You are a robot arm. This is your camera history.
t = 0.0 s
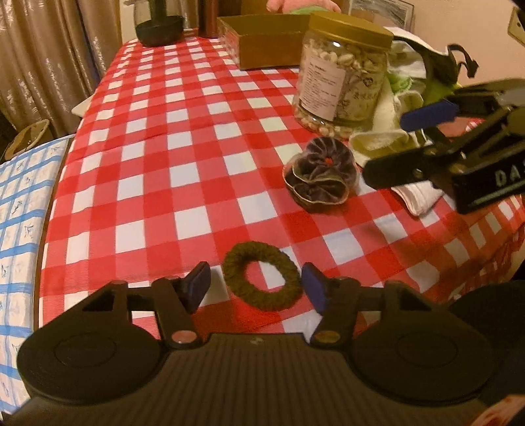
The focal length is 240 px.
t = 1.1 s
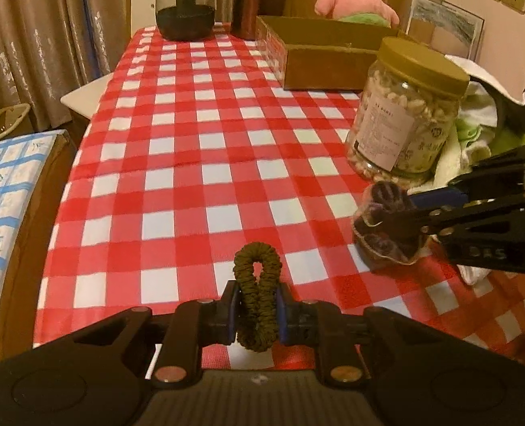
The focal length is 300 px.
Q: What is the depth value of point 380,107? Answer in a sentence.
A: It's roughly 24.3 centimetres from the lens.
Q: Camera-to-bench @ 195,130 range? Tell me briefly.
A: 32.1 centimetres from the camera.
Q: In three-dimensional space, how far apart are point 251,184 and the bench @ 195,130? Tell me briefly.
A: Around 10.5 centimetres.
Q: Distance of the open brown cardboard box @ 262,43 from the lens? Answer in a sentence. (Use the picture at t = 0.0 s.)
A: It's about 33.0 centimetres away.
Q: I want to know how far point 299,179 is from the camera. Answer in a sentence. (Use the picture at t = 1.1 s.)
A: That's 28.3 centimetres.
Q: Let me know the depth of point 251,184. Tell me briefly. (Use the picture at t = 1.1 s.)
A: About 27.3 centimetres from the camera.
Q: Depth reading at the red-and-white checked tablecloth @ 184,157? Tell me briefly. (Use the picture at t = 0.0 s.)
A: Maybe 23.5 centimetres.
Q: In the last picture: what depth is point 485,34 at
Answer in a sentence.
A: It's roughly 51.6 centimetres from the lens.
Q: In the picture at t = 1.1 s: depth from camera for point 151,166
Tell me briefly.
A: Close to 27.7 centimetres.
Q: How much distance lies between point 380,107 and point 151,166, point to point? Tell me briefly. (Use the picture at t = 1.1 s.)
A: About 22.3 centimetres apart.
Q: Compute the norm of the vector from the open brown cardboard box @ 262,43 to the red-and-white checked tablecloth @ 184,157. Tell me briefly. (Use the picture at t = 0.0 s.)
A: roughly 24.8 centimetres
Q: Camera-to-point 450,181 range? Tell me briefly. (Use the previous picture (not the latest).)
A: Close to 7.8 centimetres.
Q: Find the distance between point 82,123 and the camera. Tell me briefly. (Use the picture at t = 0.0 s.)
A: 27.9 centimetres, roughly.
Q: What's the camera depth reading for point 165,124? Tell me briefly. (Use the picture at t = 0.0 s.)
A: 26.9 centimetres or so.
